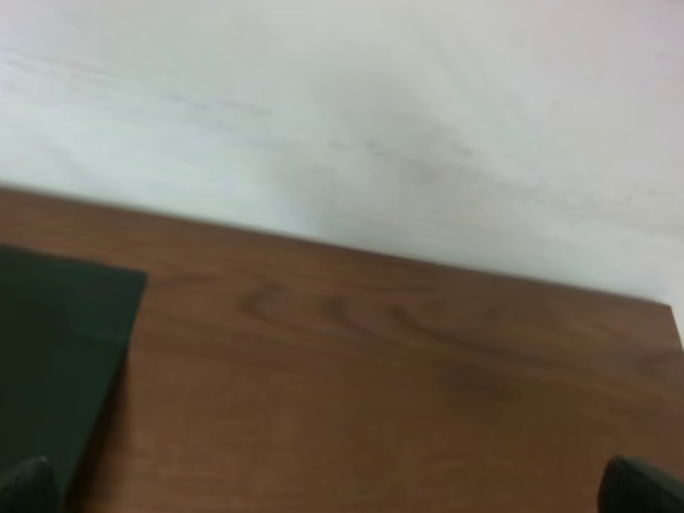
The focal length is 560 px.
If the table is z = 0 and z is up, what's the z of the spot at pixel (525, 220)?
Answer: 93 millimeters
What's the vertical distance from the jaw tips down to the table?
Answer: 435 millimeters
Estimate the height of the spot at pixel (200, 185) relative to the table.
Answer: 43 millimeters
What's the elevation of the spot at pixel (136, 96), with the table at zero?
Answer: 145 millimeters
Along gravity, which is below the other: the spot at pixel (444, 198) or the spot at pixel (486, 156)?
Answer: the spot at pixel (444, 198)
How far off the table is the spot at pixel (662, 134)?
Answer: 236 millimeters
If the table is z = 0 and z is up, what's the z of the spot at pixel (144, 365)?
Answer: 0 millimeters
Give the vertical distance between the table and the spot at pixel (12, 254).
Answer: 0 millimeters
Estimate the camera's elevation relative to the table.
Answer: 532 millimeters
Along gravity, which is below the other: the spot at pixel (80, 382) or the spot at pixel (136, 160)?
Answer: the spot at pixel (80, 382)
